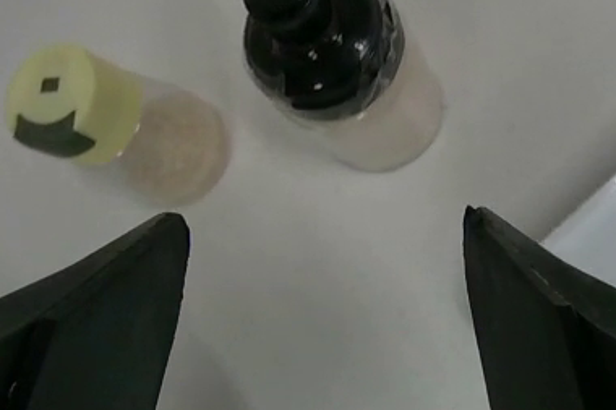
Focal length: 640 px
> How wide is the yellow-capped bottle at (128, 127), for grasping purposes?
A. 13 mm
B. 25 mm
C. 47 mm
C
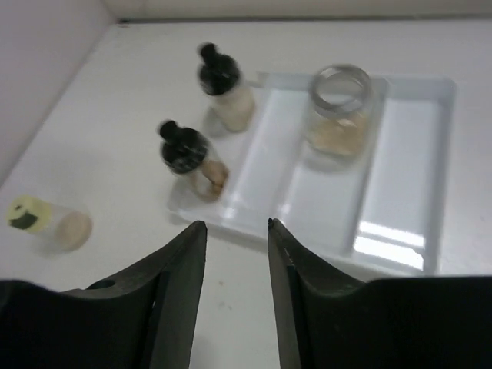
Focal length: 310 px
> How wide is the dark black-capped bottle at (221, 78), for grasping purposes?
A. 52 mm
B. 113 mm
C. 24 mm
A
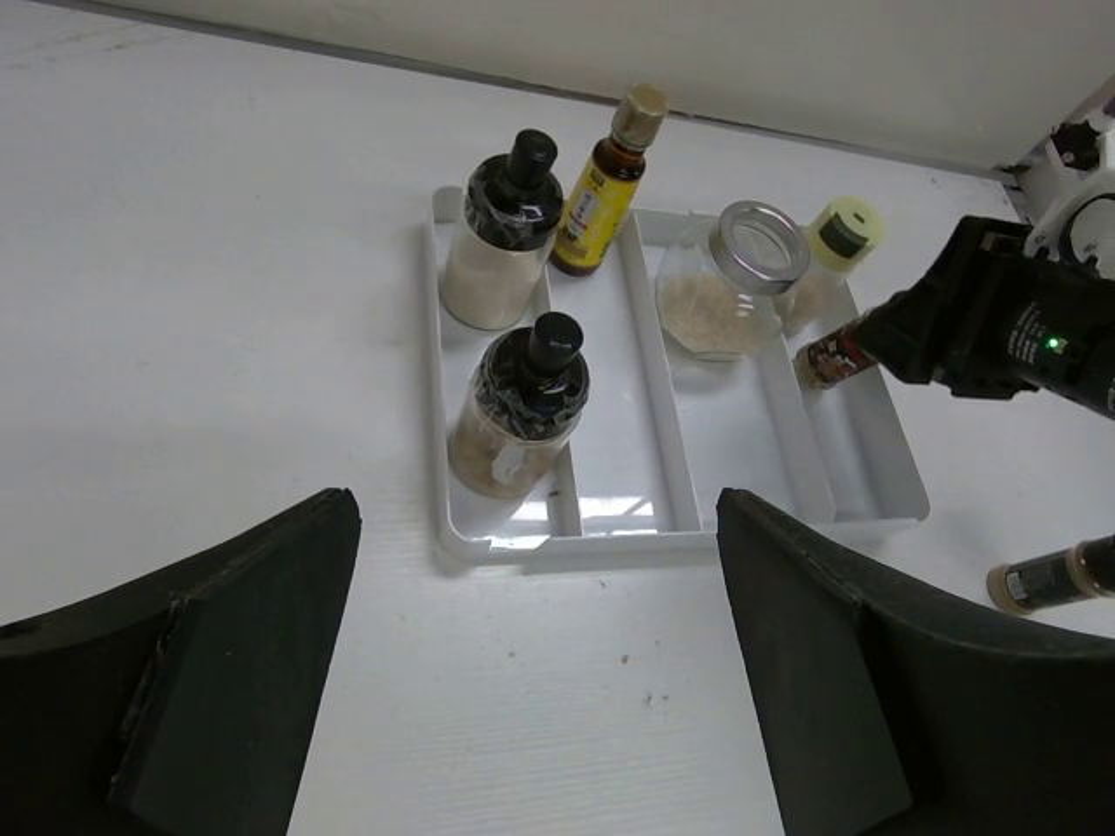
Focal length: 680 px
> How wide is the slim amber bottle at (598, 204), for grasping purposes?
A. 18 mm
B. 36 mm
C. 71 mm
B
